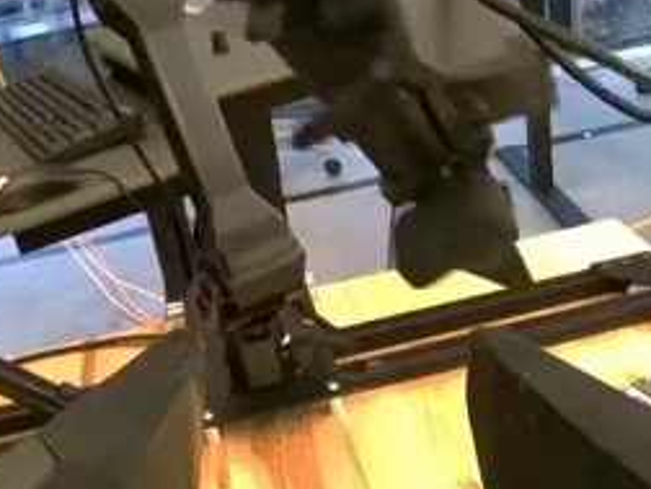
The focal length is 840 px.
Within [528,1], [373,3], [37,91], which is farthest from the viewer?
[528,1]

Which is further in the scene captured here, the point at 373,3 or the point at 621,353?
the point at 621,353

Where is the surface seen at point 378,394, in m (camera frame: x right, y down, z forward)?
(0.044, 0.127, 0.721)

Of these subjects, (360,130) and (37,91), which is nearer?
(360,130)

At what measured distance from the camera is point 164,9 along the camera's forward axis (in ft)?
2.053

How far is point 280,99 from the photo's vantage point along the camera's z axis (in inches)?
45.48

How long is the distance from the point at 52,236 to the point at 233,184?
480 mm

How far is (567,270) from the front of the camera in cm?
84.0

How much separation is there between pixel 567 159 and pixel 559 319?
252.8cm

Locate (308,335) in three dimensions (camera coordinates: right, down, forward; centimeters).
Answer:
(-1.5, 7.6, 71.6)

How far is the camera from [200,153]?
2.109ft

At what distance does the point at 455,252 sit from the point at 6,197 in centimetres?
75.8

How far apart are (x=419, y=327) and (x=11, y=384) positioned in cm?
36.0

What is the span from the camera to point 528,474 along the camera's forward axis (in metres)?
0.088

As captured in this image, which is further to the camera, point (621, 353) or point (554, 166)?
point (554, 166)

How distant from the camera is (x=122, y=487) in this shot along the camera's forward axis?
65 mm

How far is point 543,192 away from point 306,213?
0.842m

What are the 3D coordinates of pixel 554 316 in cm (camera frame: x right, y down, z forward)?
(20.3, 6.4, 76.5)

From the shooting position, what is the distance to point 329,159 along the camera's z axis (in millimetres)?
3409

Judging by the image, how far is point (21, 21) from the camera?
3466mm

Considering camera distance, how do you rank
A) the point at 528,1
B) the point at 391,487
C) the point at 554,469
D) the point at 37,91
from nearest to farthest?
the point at 554,469 → the point at 391,487 → the point at 37,91 → the point at 528,1

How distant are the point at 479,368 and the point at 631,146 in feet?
10.874

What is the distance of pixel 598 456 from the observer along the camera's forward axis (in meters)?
0.075
